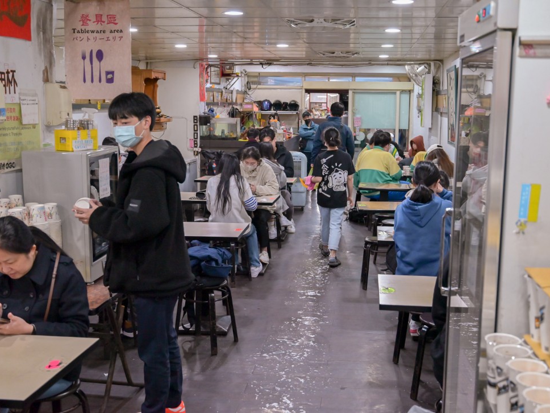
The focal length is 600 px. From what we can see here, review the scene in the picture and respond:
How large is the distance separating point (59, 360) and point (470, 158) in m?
1.77

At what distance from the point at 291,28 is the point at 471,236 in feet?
17.6

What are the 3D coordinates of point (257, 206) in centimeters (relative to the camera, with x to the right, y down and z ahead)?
(-19, 0, 663)

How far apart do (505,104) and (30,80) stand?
10.3ft

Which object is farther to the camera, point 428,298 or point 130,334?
point 130,334

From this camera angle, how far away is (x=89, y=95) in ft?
14.3

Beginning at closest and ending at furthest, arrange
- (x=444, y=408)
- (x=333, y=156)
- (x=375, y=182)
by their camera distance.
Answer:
(x=444, y=408) < (x=333, y=156) < (x=375, y=182)

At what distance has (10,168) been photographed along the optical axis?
375cm

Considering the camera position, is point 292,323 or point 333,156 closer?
point 292,323

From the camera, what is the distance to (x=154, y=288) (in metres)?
2.83

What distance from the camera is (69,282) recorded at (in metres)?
2.78

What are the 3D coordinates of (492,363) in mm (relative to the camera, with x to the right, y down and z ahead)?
(677, 486, 1850)

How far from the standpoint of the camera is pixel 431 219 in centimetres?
434

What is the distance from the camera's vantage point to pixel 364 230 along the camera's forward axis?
28.7 ft

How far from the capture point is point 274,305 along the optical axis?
546 cm

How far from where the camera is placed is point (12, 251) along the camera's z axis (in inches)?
104

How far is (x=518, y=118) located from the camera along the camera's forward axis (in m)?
1.88

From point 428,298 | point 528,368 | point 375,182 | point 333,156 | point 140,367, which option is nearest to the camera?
point 528,368

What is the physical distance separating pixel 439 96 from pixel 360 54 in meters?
1.76

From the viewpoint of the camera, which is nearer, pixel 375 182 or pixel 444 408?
pixel 444 408

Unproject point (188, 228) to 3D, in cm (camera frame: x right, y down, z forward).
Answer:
(-76, 19, 526)

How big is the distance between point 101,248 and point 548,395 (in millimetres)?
3205

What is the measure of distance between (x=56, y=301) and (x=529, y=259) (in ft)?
6.62
